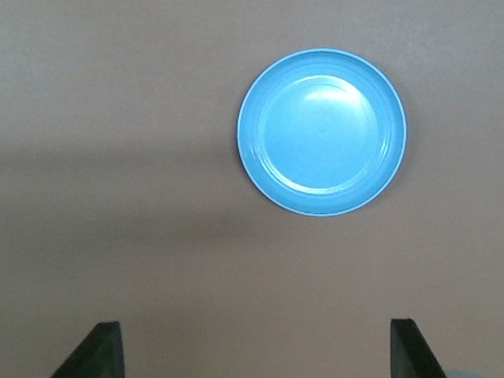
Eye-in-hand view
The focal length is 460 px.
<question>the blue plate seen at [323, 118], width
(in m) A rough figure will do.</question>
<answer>0.20 m</answer>
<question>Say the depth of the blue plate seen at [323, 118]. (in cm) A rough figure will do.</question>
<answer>55 cm</answer>
